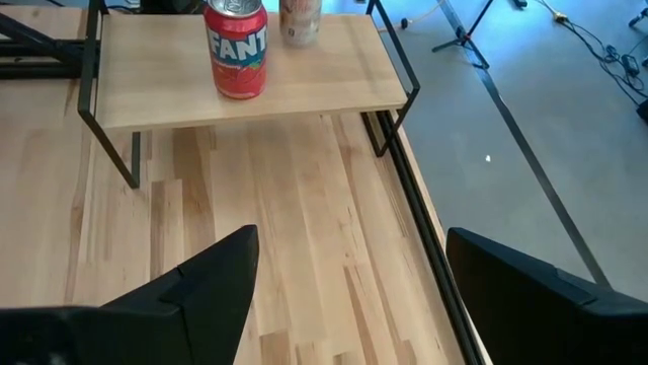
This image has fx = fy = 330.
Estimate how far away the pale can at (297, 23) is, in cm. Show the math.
Real size ≈ 5.4 cm
Opposite edges: (280, 23), (319, 23)
Apparent size = 319 − 280 = 39 px
Distance = focal length × real size / apparent size = 330 × 5.4 / 39 = 45.7 cm
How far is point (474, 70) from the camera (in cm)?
215.9
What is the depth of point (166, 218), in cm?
48.1
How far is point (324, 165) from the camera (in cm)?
57.4
